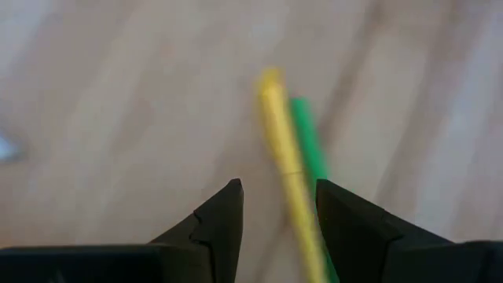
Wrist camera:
Prompt: After a 5.8 centimeters push forward along its pointing axis, is the end effector still shy of the yellow marker at (284, 157)? Return a boolean.
Response: false

Prompt: So if I just push forward from here, do I pass within 2 centimeters of the yellow marker at (284, 157)? Return a boolean.
Response: true

